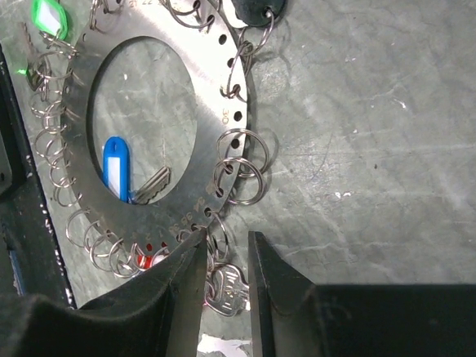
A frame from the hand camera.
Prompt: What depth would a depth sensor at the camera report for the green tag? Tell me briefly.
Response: Measured from the camera, the green tag is 22.2 cm away.

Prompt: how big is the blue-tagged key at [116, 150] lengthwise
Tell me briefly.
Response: Along its longest axis, the blue-tagged key at [116, 150] measures 3.3 cm.

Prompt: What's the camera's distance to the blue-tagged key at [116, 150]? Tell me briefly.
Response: From where the picture was taken, the blue-tagged key at [116, 150] is about 20.0 cm away.

